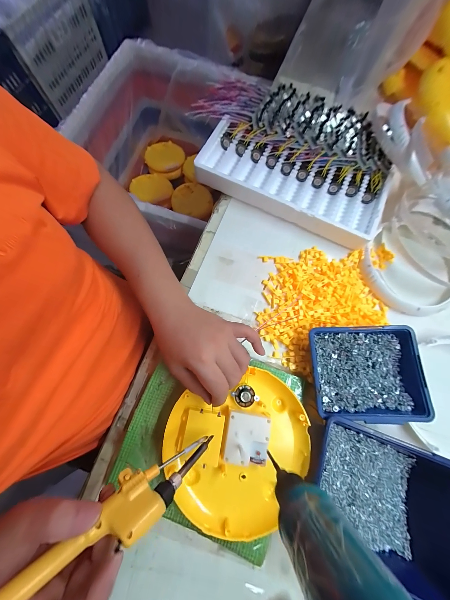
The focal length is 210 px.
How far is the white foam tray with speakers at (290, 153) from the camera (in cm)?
41.1
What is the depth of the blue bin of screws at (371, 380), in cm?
30.0
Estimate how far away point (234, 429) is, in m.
0.248
